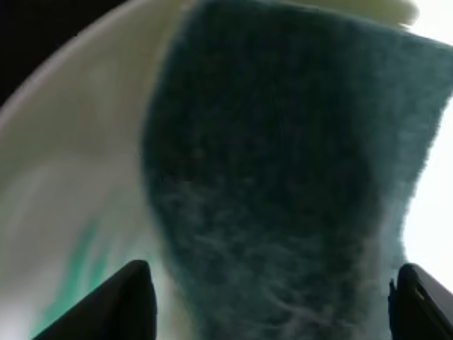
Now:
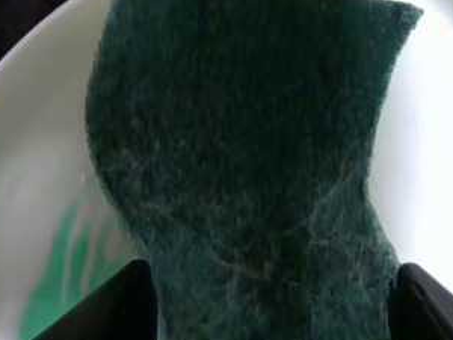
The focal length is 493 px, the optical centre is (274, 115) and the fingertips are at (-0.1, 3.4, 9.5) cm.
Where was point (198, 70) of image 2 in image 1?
[276, 106]
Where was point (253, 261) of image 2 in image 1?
[313, 304]
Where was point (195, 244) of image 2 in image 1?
[251, 282]
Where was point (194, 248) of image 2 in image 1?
[249, 286]
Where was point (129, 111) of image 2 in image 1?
[192, 141]
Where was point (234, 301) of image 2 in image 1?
out of view
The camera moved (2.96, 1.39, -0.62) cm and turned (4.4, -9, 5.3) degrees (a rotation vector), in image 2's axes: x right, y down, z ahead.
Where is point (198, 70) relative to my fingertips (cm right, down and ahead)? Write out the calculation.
Match in image 1: (276, 106)
Lens distortion: small
With the camera's turn undone = (276, 106) rotated by (-4.4, 9, -5.3) degrees = (355, 140)
Shift in x = 355 - 198 = 157 px
Pixels from centre = 355 - 274 = 81 px
Depth = (focal length × move right - pixels from centre × move ahead) / shift = (493 × 2.96 - 81 × (-0.62)) / 157 = (1459.28 - (-50.22)) / 157 = 1509.5 / 157 = 9.6 cm
Right of the camera = (x - centre x) × depth / focal length = (198 - 274) × 9.6 / 493 = -1.5 cm
Down from the camera = (y - centre y) × depth / focal length = (70 - 115) × 9.6 / 493 = -0.9 cm
Offset = (right, down, depth) - fingertips = (-1.5, -0.9, 9.6) - (-0.1, 3.4, 9.5) = (-1.4, -4.3, 0.1) cm
Would the fingertips close on that exact spot? no
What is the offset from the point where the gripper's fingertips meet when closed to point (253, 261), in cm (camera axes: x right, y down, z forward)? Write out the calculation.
Match in image 1: (313, 304)
Lens distortion: small
With the camera's turn undone = (313, 304) rotated by (-4.4, 9, -5.3) degrees = (416, 347)
Shift in x = 416 - 253 = 163 px
Pixels from centre = 416 - 274 = 142 px
Depth = (focal length × move right - pixels from centre × move ahead) / shift = (493 × 2.96 - 142 × (-0.62)) / 163 = (1459.28 - (-88.04)) / 163 = 1547.32 / 163 = 9.5 cm
Right of the camera = (x - centre x) × depth / focal length = (253 - 274) × 9.5 / 493 = -0.4 cm
Down from the camera = (y - centre y) × depth / focal length = (261 - 115) × 9.5 / 493 = 2.8 cm
Offset = (right, down, depth) - fingertips = (-0.4, 2.8, 9.5) - (-0.1, 3.4, 9.5) = (-0.3, -0.6, 0.0) cm
Would the fingertips close on that exact spot? yes
